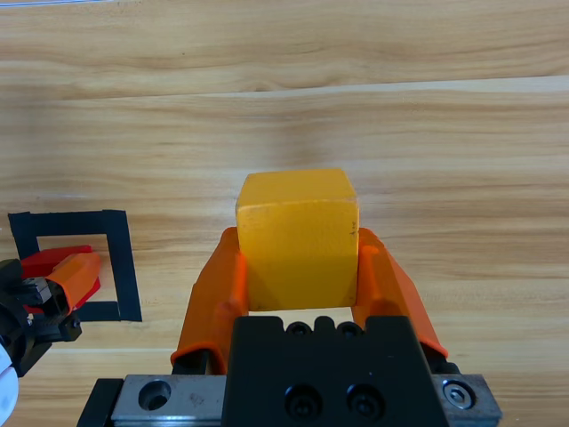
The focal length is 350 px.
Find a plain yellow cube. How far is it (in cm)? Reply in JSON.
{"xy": [297, 215], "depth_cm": 11.3}
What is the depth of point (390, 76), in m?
0.250
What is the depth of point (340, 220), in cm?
11.4
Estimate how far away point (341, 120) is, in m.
0.259
